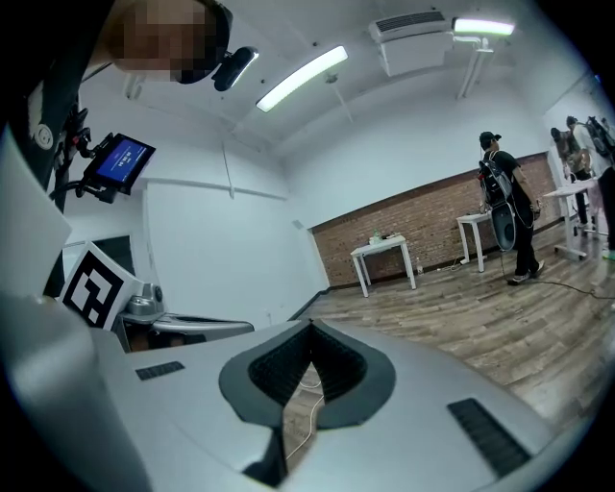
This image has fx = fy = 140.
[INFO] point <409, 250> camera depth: 2.15 m
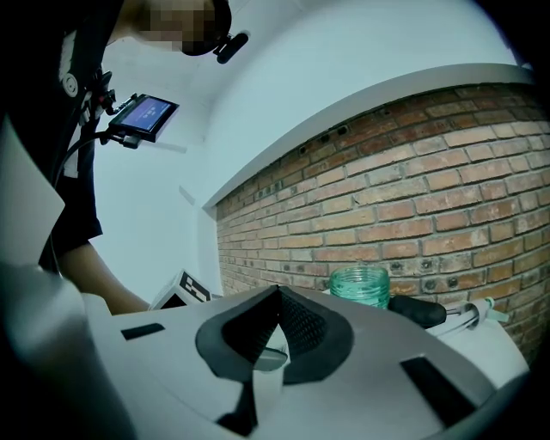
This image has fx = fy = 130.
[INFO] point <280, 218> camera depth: 0.62 m
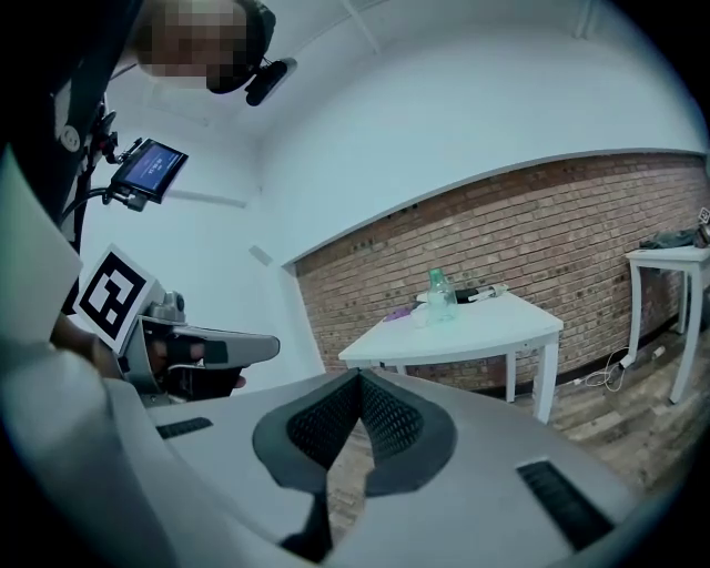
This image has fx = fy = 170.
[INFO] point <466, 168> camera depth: 0.71 m
